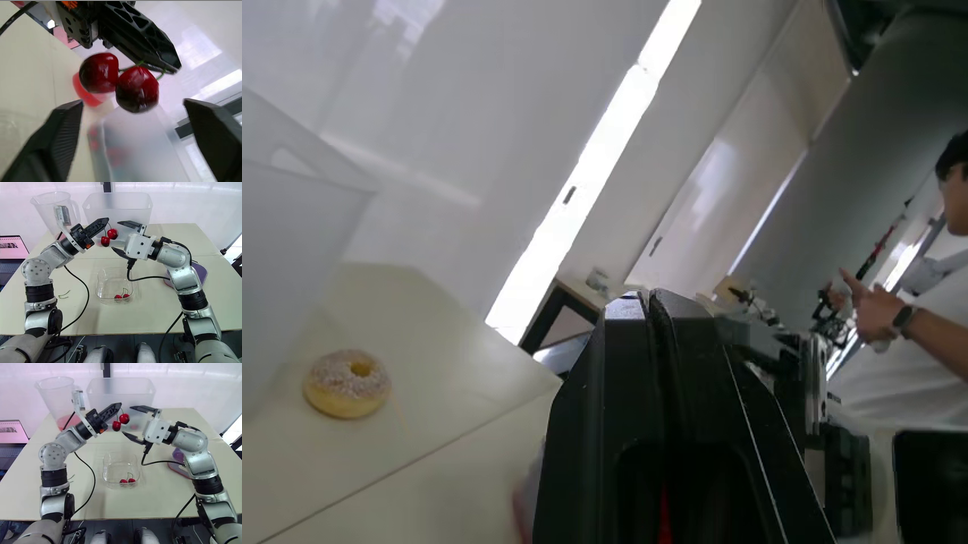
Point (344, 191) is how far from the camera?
323 millimeters.
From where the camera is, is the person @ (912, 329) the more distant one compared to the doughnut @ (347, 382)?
Yes.
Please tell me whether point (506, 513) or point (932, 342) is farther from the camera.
Point (932, 342).
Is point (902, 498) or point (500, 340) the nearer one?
Point (902, 498).
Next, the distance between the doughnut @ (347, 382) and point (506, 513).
193 millimeters.
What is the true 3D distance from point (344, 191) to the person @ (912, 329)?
941 millimeters.
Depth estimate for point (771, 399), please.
63 millimeters.
